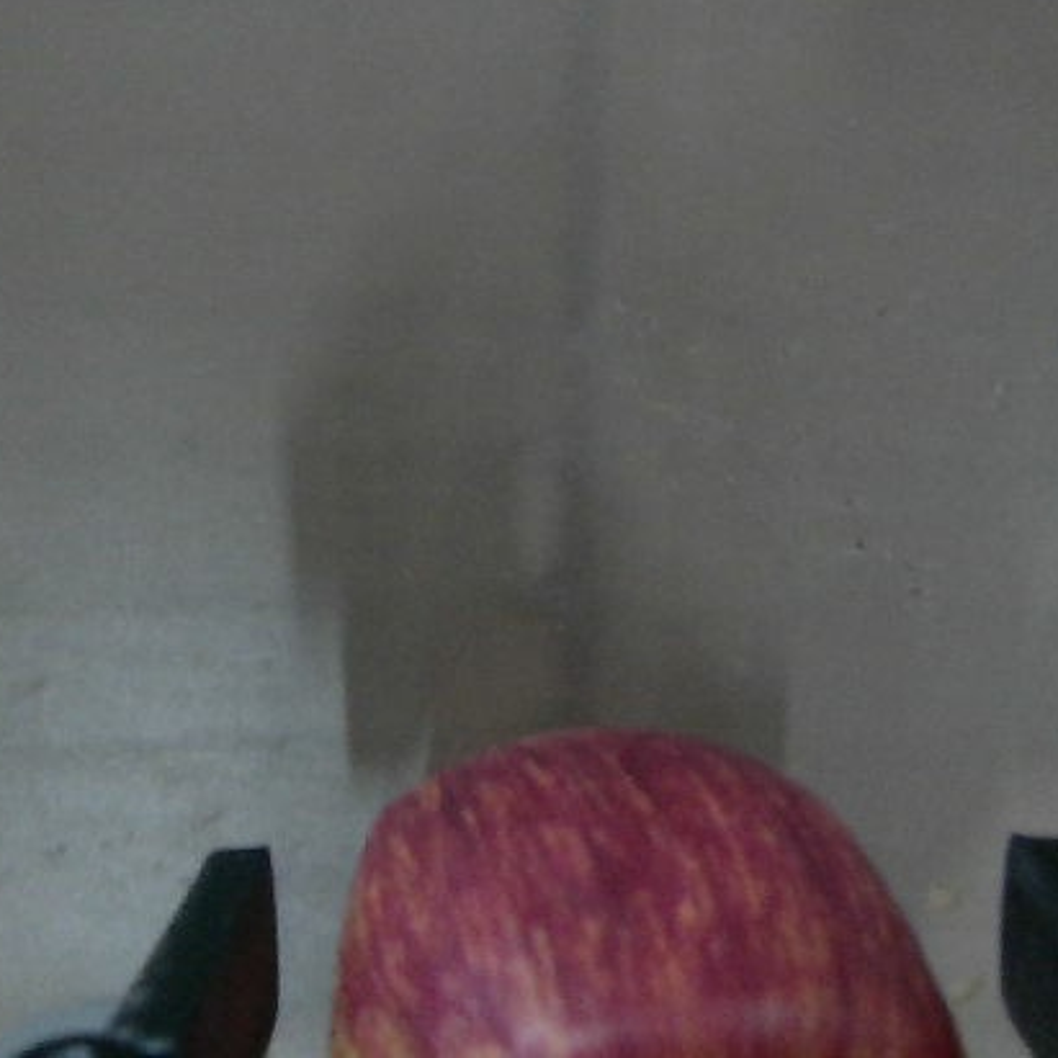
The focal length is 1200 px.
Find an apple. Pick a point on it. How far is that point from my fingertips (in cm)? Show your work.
Where the fingertips would meet: pixel (632, 874), depth ≈ 16.0 cm
Apple: pixel (598, 891), depth ≈ 11.0 cm
Ahead = object depth − fingertip depth = 11.0 − 16.0 = -5.0 cm
Right of the fingertips ≈ -0.7 cm
Down from the fingertips ≈ -1.6 cm
Total distance = √(ahead² + right² + down²) = √((-5.0)² + (-0.7)² + (-1.6)²) = 5.3 cm
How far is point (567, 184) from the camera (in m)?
0.150
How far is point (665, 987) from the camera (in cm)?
10.3
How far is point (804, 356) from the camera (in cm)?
15.3
